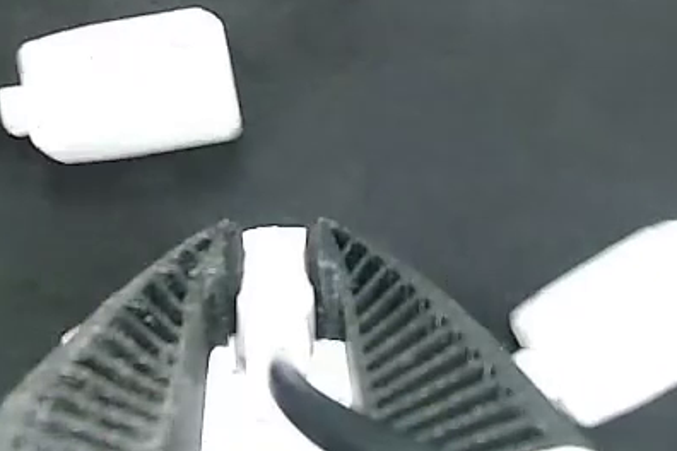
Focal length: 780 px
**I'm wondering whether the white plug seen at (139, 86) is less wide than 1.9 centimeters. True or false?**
false

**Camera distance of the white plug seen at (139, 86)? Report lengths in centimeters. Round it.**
19

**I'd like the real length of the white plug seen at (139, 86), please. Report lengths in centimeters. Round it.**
6

